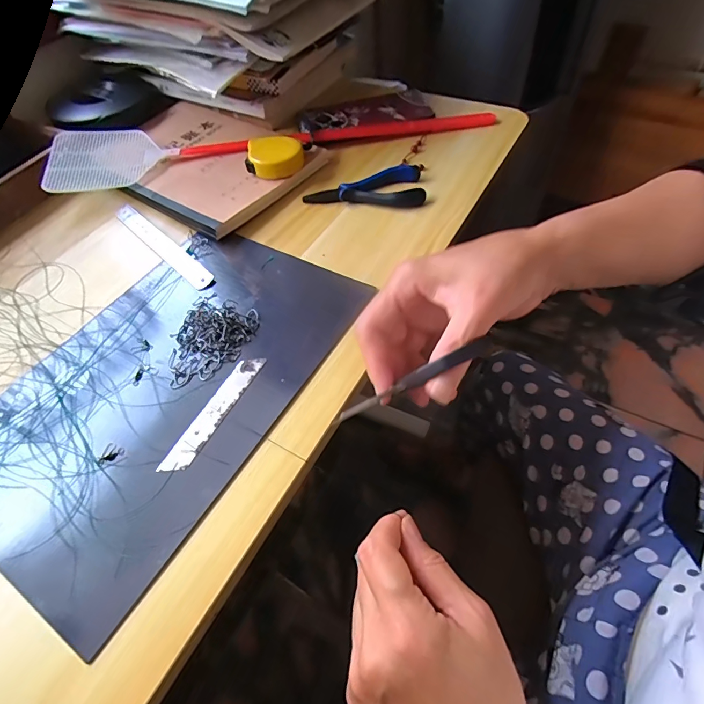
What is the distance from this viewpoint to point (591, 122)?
44.15 inches

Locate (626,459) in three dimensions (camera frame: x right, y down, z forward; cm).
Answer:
(33.7, 13.2, 50.8)

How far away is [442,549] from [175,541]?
0.910m

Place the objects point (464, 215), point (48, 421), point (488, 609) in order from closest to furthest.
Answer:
point (488, 609)
point (48, 421)
point (464, 215)

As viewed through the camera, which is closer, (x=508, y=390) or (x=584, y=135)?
(x=508, y=390)

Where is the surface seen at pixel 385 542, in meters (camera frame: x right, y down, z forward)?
(0.019, 0.106, 0.230)

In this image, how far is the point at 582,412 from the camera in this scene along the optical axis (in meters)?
0.562

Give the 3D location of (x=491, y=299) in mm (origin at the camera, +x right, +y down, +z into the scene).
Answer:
(78, -29, 229)

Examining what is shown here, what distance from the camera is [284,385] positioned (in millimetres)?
306

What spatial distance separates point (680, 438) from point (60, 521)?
1370 mm

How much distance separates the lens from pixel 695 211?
10.46 inches

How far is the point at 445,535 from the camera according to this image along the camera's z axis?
1.024 meters

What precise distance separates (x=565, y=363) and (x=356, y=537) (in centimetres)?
80.9

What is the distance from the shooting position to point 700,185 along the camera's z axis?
26.7 cm

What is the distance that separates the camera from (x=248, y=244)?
40.3 cm

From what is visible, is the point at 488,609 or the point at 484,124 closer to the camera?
the point at 488,609

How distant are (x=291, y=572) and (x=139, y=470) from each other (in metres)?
0.818

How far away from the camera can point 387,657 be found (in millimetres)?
194

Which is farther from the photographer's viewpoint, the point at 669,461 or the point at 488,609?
the point at 669,461

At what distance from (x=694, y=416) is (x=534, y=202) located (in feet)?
2.504

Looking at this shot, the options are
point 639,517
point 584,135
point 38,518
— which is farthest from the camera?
point 584,135

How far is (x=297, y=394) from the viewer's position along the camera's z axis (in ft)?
0.991

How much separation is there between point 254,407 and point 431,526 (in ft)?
2.877
